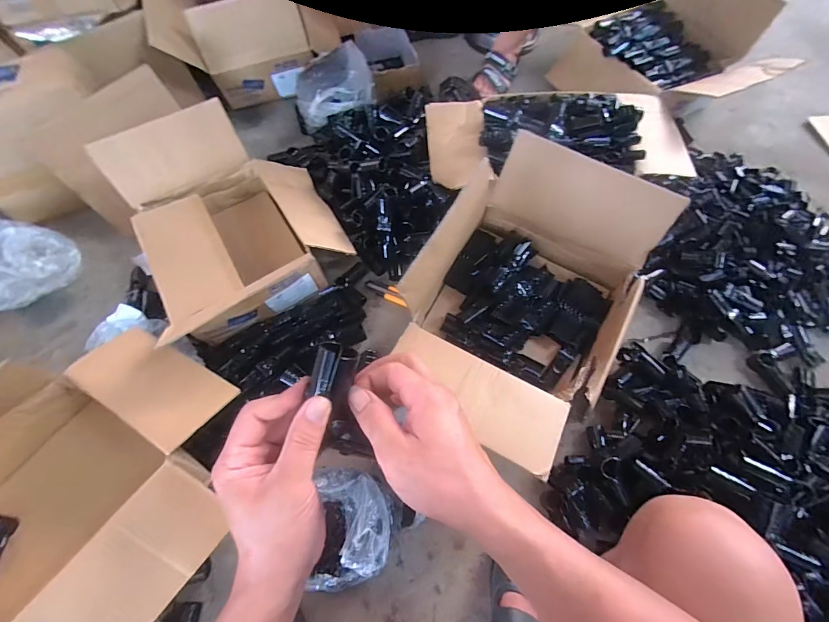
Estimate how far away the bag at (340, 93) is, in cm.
105.0
